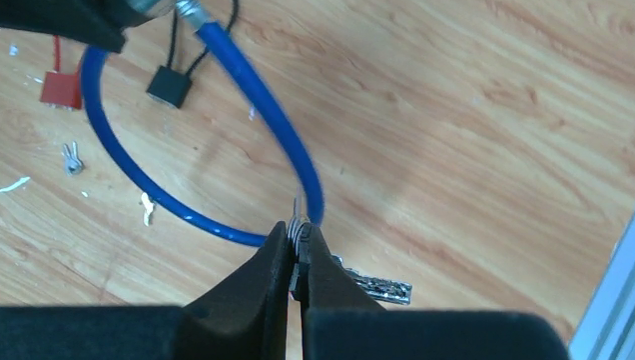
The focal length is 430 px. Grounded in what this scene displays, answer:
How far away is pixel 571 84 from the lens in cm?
42.7

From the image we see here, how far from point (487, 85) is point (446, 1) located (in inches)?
3.76

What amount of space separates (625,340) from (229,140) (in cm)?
43.7

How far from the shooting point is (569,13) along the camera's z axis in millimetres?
432

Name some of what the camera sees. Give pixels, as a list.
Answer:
- silver key (375, 288)

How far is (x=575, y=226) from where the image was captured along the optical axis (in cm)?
41.7

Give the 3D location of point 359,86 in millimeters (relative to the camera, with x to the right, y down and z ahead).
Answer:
(42, -93, 428)

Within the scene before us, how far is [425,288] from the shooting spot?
0.412 m

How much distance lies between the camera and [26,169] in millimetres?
422

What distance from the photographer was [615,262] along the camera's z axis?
1.363 ft

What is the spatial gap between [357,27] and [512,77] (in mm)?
163

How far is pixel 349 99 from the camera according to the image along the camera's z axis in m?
0.427

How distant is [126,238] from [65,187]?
0.080 meters

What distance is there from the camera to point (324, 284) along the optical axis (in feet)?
0.299

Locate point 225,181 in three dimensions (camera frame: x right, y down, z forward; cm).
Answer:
(-9.0, 0.1, 42.1)
